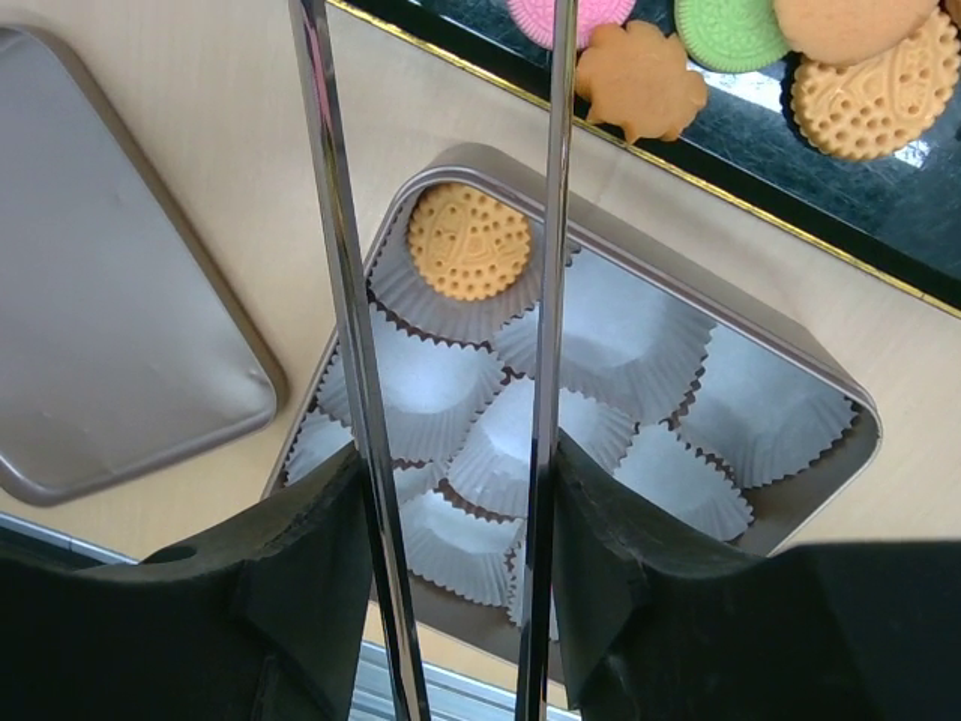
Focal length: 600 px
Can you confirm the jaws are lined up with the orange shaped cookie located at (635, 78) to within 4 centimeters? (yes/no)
No.
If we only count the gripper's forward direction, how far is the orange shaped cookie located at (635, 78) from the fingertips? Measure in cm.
About 10.7 centimeters.
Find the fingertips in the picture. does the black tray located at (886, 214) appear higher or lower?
Higher.
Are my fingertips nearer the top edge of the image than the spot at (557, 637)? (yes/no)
Yes.
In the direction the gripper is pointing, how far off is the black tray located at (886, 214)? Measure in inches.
About 3.9 inches.
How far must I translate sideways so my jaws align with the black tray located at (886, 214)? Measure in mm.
Right: 153 millimeters.
